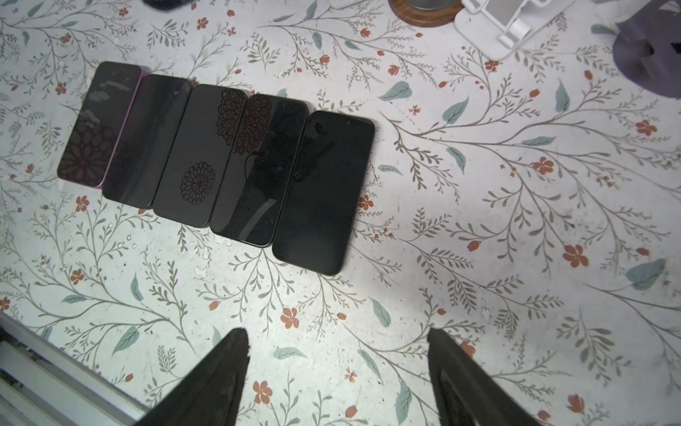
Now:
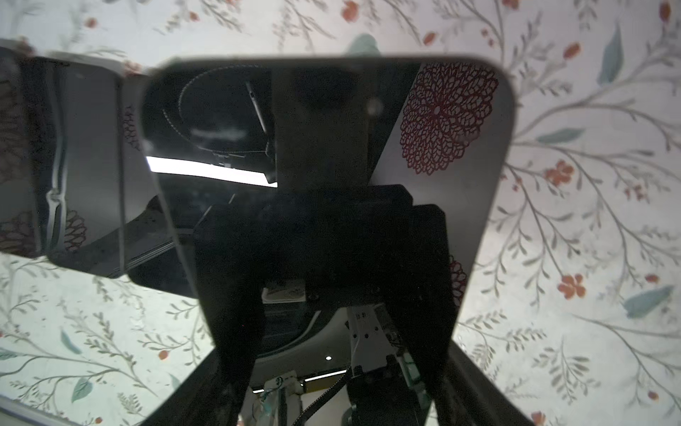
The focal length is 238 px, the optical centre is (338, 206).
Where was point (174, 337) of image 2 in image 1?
[228, 287]
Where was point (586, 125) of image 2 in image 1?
[554, 135]
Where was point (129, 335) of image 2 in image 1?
[190, 283]
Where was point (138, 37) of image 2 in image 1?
[263, 78]
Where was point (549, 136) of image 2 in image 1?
[529, 140]
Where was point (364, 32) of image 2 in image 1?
[401, 80]
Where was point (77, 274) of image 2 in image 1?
[168, 226]
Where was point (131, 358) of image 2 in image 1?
[184, 307]
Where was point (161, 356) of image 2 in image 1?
[211, 306]
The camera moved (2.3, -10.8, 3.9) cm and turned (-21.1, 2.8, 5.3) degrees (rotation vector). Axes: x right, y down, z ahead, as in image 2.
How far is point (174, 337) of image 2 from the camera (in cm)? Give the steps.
Match in image 1: (228, 287)
Lens distortion: small, but non-square pixels can throw off triangulation
Depth by eye ≈ 20.3 cm
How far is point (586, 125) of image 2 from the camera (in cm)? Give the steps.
Match in image 1: (554, 135)
Lens distortion: small
With the camera's turn undone = (554, 135) rotated by (21.1, -2.8, -5.3) degrees = (565, 4)
Parallax in y = 4 − 125 = -121 px
Pixels from centre = 4 − 206 = -202 px
Depth = (focal length × move down − pixels from centre × move ahead) ÷ parallax = (238 × (-10.8) − (-202) × 3.9) ÷ (-121) = (-2570.4 − (-787.8)) ÷ (-121) = -1782.6 ÷ (-121) = 14.7 cm
